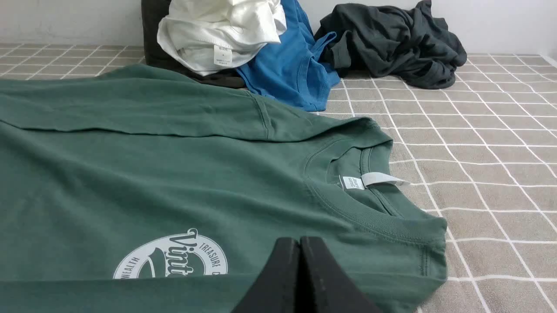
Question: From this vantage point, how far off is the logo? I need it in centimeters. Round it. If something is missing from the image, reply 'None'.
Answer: 31

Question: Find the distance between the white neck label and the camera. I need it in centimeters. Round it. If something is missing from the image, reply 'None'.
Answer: 40

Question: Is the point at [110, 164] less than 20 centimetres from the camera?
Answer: no

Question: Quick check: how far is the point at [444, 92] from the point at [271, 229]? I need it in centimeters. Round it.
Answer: 38

